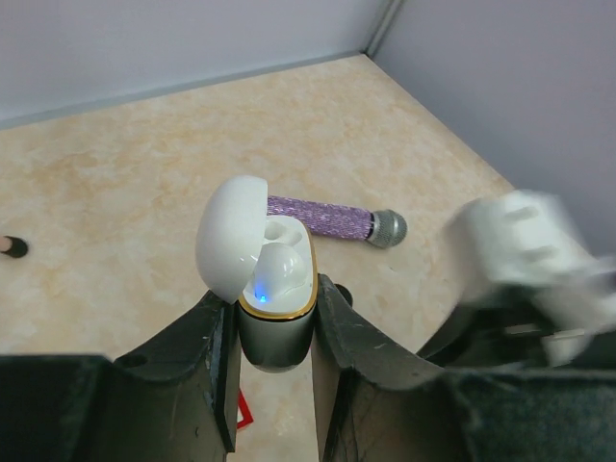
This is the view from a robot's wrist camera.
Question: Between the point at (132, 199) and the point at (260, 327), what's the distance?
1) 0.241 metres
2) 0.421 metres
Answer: 2) 0.421 metres

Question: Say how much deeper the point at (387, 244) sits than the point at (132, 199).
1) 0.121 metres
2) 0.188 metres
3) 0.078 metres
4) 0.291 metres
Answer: 3) 0.078 metres

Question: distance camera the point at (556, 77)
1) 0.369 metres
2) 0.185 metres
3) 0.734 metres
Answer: 3) 0.734 metres

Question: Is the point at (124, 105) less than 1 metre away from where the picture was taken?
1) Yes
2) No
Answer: 1) Yes

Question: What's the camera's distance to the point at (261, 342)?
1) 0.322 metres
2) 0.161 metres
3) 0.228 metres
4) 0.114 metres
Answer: 4) 0.114 metres

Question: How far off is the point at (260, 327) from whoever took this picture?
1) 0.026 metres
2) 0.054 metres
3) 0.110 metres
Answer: 3) 0.110 metres

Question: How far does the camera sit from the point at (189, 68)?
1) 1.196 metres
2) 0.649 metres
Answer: 2) 0.649 metres

